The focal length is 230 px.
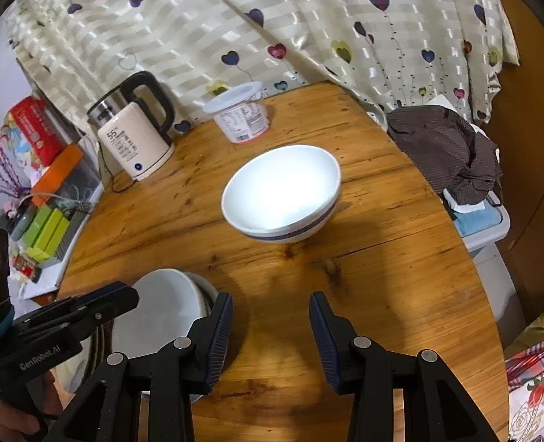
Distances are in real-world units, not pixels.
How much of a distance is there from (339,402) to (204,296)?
13.6 cm

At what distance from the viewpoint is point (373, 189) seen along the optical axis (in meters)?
0.242

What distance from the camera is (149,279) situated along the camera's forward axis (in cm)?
18.6

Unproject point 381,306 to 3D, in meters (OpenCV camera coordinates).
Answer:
(0.090, 0.067, 0.163)

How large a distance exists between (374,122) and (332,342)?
356mm

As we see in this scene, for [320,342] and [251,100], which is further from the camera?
[251,100]

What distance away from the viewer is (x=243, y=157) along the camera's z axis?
38.2cm

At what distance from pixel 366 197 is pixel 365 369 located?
207mm

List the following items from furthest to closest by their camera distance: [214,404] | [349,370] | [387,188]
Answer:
[387,188], [214,404], [349,370]

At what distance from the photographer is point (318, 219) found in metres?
0.175

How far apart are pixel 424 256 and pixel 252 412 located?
20.1 cm

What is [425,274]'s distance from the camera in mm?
163

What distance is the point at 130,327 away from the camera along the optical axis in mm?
163

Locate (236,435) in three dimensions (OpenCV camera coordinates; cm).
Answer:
(-2.9, 17.5, 12.8)

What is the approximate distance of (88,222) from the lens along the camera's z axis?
527 mm

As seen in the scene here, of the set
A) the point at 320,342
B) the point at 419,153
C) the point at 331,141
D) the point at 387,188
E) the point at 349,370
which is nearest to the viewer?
the point at 349,370

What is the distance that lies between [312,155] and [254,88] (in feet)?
0.730

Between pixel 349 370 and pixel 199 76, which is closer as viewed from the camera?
pixel 349 370

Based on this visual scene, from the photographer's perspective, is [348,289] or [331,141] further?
[331,141]

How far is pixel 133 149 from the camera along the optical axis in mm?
457

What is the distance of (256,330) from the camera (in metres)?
0.188

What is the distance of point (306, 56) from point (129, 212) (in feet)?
1.720

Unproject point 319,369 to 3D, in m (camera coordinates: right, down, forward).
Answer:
(0.038, 0.113, 0.149)
